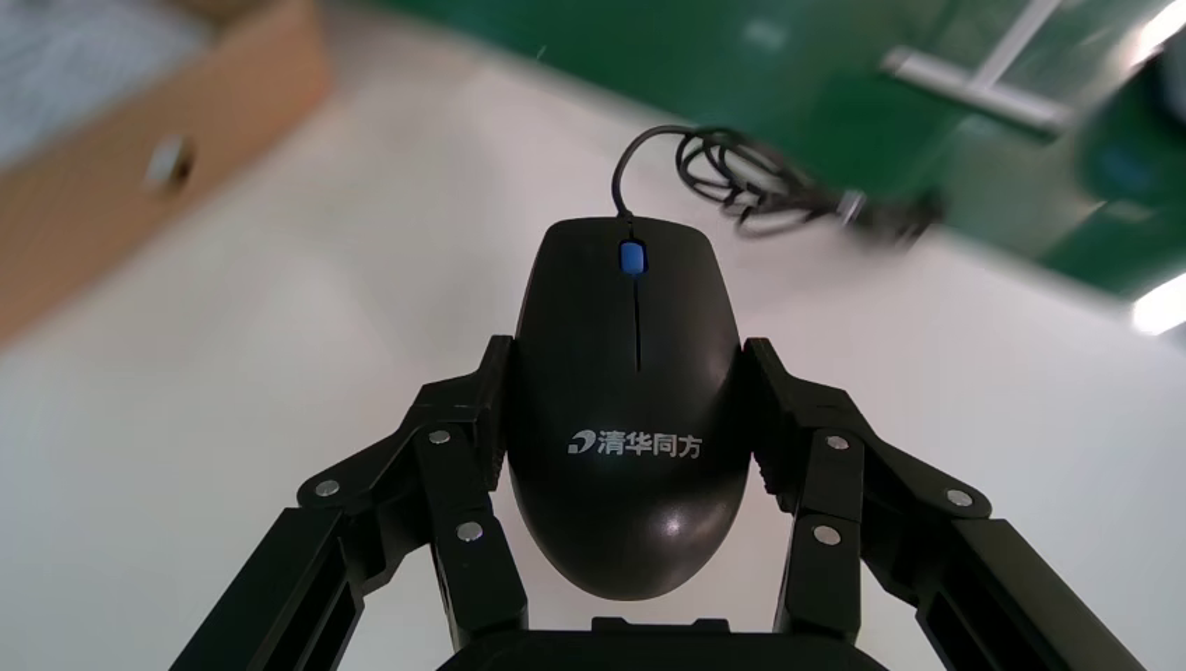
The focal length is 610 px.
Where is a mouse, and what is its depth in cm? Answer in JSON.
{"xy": [628, 453], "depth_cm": 12.3}
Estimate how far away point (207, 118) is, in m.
0.252
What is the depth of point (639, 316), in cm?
13.9
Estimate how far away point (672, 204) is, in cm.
30.8
